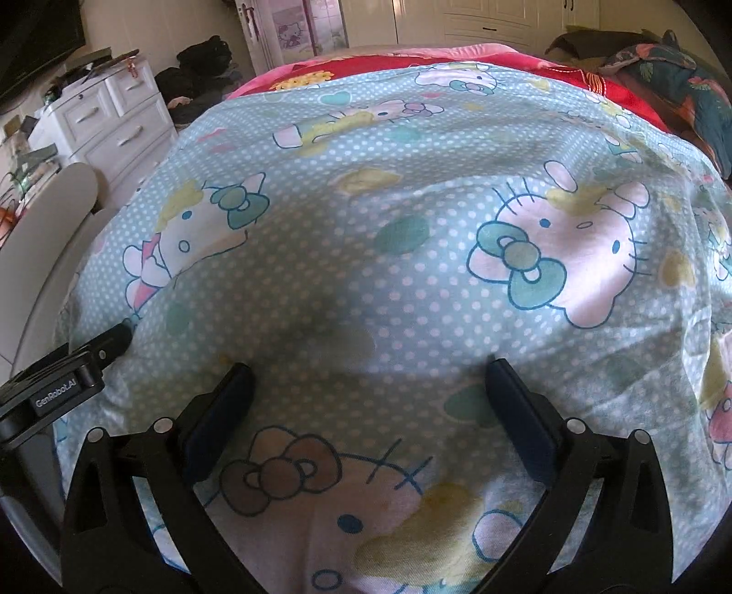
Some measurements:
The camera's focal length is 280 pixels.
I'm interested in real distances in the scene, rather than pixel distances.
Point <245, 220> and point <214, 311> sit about 5 centimetres from each other.
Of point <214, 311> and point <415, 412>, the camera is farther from point <214, 311>.
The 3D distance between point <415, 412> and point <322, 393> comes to 3 centimetres.
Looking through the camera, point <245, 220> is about 13 centimetres away.
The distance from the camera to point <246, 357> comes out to 10 centimetres.
